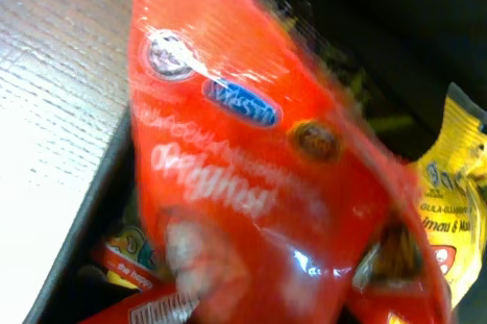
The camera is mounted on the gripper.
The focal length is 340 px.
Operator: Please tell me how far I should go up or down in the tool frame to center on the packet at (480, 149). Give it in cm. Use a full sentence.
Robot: To bring the jaws onto the packet at (480, 149) vertically in the wrist view, the gripper should travel 2.2 cm up.
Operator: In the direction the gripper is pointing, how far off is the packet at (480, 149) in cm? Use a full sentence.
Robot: The gripper's remaining advance to be level with the packet at (480, 149) is 7.0 cm.
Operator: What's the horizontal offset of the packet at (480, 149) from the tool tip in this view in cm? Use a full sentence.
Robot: The lateral offset of the packet at (480, 149) from the gripper fingertips is 9.3 cm to the right.
